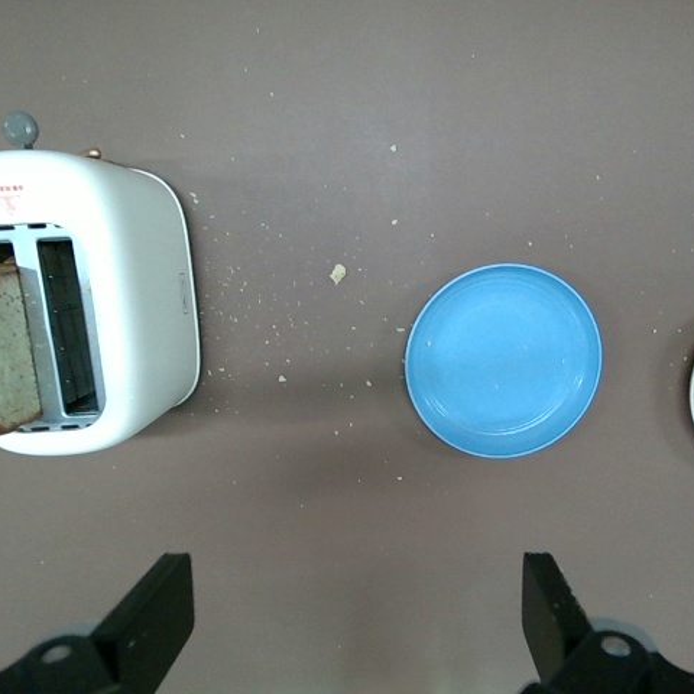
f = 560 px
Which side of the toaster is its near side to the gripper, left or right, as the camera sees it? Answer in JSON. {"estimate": "right"}
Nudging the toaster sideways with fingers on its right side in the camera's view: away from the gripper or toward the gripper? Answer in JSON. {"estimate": "away from the gripper"}
